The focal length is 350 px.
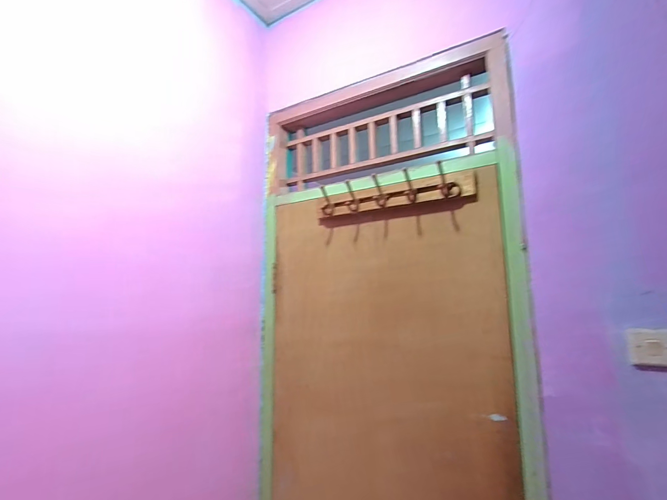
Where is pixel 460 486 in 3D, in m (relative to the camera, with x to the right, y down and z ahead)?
(0.325, 0.603, 0.885)

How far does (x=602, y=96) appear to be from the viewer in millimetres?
758

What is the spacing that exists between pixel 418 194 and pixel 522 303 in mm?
413

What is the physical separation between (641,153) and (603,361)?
51.2cm

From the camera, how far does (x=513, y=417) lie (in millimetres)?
880

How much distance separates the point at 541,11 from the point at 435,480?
1.29m

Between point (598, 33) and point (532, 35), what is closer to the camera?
point (598, 33)

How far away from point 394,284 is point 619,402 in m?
0.60

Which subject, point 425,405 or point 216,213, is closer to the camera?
point 425,405

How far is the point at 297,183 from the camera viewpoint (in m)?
1.40

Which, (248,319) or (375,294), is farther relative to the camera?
(248,319)

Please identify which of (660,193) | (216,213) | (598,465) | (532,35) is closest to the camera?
(660,193)

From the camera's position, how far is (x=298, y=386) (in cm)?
122.7

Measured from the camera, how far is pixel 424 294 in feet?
3.42

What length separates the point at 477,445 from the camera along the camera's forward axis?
891 mm

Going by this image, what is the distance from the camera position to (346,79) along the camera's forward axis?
4.843ft

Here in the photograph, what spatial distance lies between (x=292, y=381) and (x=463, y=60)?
1.20 m

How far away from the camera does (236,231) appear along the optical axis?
1.30m

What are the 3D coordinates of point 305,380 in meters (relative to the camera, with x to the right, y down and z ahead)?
(-0.097, 0.458, 1.215)

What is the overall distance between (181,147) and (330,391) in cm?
96.8

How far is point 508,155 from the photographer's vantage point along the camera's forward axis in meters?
0.95

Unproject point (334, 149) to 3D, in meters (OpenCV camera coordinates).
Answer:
(0.003, -0.391, 1.344)

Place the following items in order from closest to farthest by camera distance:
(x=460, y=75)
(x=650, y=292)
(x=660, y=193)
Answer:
(x=660, y=193) < (x=650, y=292) < (x=460, y=75)
